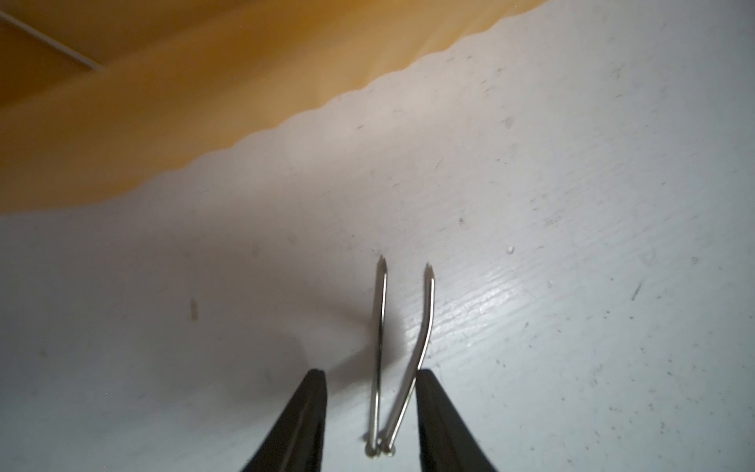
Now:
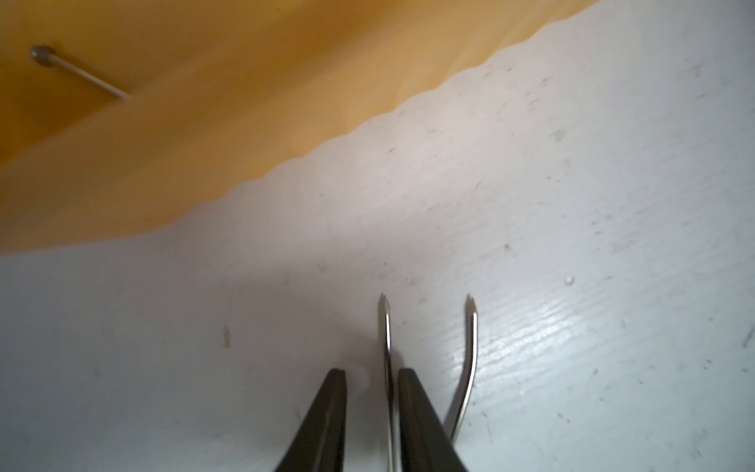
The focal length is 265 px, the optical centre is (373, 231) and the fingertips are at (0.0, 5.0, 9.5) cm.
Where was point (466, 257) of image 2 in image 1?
[426, 230]
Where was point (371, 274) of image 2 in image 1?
[340, 246]
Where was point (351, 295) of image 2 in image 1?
[321, 266]
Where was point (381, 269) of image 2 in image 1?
[349, 241]
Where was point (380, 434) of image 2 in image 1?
[365, 375]
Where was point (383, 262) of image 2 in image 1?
[351, 234]
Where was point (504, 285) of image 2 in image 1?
[458, 254]
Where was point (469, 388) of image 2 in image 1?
[426, 344]
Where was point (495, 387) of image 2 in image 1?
[447, 342]
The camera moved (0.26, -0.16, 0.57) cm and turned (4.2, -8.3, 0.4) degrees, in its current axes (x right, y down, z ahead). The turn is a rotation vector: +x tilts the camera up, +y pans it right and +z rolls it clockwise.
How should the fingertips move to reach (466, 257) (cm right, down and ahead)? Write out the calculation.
In image 1: (426, 230)
Lens distortion: small
With the camera's turn undone = (426, 230) rotated by (-4.2, 8.3, -0.4) degrees = (468, 249)
Disparity in y = 249 - 257 = -8 px, too small to triangulate
Depth by eye ≈ 8.7 cm
Right of the camera = (x - centre x) × depth / focal length = (466 - 373) × 8.7 / 265 = 3.1 cm
Down from the camera = (y - centre y) × depth / focal length = (257 - 231) × 8.7 / 265 = 0.9 cm
Offset = (right, down, depth) - fingertips = (3.1, 0.9, 8.7) - (0.0, 5.0, 9.5) = (3.1, -4.1, -0.8) cm
Would the fingertips close on that exact spot? no
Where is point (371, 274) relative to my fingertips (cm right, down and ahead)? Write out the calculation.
In image 1: (340, 246)
Lens distortion: small
With the camera's turn undone = (340, 246) rotated by (-4.2, 8.3, -0.4) degrees = (379, 266)
Disparity in x = 379 - 371 = 8 px, too small to triangulate
Depth by eye ≈ 8.7 cm
Right of the camera = (x - centre x) × depth / focal length = (371 - 373) × 8.7 / 265 = -0.1 cm
Down from the camera = (y - centre y) × depth / focal length = (274 - 231) × 8.7 / 265 = 1.4 cm
Offset = (right, down, depth) - fingertips = (-0.1, 1.4, 8.7) - (0.0, 5.0, 9.5) = (-0.1, -3.6, -0.8) cm
Would the fingertips close on that exact spot? no
